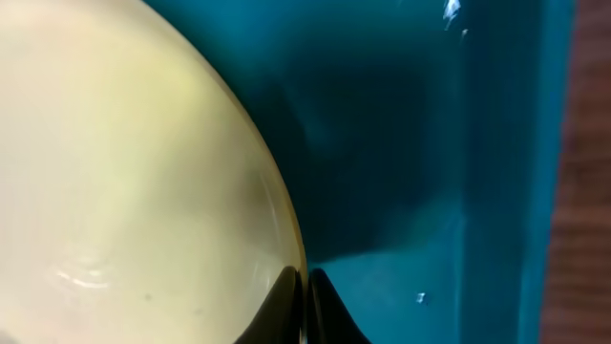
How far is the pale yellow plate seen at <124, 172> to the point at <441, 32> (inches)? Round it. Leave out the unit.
4
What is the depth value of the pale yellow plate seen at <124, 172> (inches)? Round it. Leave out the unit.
4
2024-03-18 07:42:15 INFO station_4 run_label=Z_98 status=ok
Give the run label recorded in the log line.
Z_98
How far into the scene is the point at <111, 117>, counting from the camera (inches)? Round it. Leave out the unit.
4
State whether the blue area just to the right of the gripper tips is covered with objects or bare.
It is bare, apart from shadows and a few glints of light.
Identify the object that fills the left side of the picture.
It is a pale cream, round-edged object that looks like a plate.
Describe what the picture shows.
A close-up shows a pale, round plate-like object over a blue tray-like surface, with dark gripper tips at the bottom and a brown surface along the right edge.
